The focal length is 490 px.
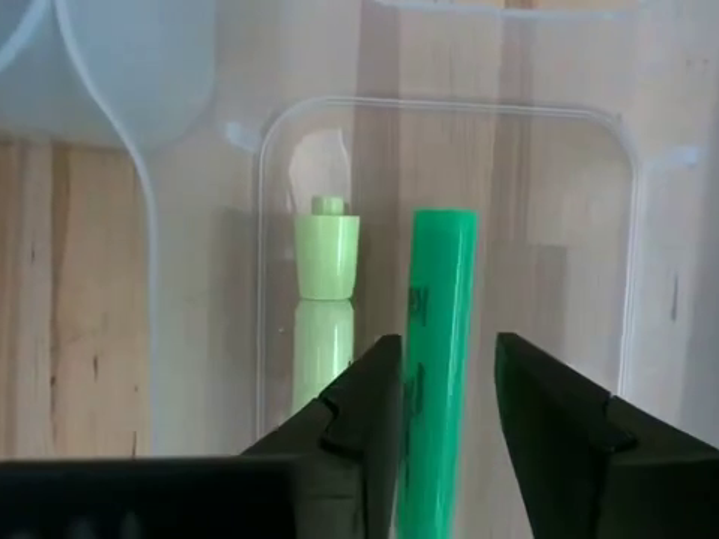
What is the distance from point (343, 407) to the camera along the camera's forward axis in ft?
0.234

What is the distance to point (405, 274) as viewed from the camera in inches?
5.95

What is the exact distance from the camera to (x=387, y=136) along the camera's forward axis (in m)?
0.148

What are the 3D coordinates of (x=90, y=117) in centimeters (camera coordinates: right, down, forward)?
(-7.6, -4.3, 14.6)

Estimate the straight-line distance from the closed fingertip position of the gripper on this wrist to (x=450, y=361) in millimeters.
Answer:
17

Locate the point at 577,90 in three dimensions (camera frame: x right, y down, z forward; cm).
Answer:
(6.7, -5.5, 14.4)

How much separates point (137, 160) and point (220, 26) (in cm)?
4.7

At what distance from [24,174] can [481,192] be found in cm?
13.7

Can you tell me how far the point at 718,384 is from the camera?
0.491 ft

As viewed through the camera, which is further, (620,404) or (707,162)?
(707,162)

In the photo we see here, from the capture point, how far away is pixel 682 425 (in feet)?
0.498

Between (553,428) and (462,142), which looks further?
(462,142)

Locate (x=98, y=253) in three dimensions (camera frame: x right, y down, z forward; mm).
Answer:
(-78, -5, 155)

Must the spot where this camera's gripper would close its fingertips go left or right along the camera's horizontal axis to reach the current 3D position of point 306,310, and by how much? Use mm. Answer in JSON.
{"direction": "left", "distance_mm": 36}

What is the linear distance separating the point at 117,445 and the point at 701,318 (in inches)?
7.58

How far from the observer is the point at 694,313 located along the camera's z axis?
5.83 inches

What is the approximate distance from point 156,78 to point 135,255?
0.052 metres

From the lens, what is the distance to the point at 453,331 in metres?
0.124

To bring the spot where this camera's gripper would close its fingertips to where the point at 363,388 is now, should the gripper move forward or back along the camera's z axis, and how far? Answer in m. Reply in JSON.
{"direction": "back", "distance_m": 0.029}

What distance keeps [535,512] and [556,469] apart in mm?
16

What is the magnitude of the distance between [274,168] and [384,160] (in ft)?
0.109

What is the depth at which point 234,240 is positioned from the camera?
153 mm

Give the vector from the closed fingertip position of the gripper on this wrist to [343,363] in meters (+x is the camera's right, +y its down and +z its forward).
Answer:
(-0.026, 0.008, 0.031)

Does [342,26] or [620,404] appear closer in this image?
[620,404]

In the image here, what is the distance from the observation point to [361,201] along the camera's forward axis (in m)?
0.150
